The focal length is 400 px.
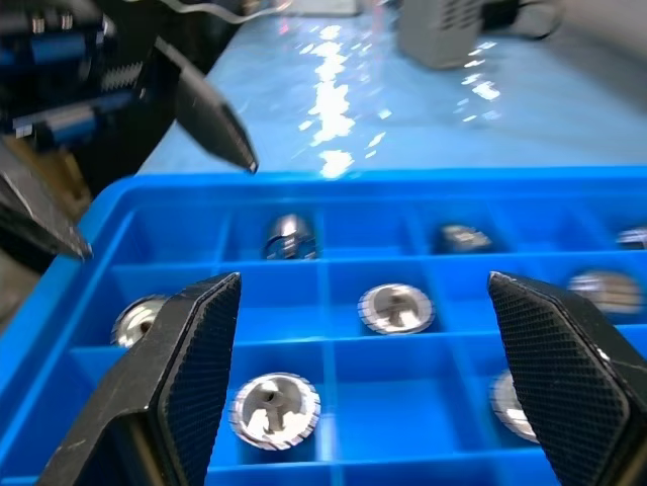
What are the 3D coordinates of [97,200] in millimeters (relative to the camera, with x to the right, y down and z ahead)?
(-121, -24, 217)

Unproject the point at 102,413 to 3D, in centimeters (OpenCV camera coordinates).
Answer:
(-3.2, 2.5, 5.8)

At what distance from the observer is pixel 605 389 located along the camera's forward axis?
63 millimetres

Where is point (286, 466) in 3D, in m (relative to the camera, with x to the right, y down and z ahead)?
(-0.010, 0.074, 0.132)

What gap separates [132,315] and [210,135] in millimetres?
92

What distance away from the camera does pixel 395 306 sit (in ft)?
0.646

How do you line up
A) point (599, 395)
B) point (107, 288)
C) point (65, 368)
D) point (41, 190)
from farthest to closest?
point (107, 288) → point (65, 368) → point (41, 190) → point (599, 395)

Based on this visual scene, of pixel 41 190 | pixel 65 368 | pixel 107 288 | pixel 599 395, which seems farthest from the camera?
pixel 107 288

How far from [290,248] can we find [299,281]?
0.023 m

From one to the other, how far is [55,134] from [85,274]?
0.204 feet

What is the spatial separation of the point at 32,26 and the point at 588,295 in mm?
260

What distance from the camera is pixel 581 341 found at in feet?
0.227

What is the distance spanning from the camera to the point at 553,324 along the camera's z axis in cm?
7.6

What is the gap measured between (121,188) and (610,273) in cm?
26.3

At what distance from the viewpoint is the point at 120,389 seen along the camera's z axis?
61 mm

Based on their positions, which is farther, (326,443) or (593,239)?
(593,239)

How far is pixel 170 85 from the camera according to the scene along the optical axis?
17.7cm

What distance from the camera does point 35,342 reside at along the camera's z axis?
0.144 metres

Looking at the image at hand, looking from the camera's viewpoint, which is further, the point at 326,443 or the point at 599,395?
the point at 326,443

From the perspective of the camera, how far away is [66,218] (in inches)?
4.82

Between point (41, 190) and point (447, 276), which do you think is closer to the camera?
point (41, 190)

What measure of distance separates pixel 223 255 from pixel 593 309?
180mm

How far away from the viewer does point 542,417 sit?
0.079m
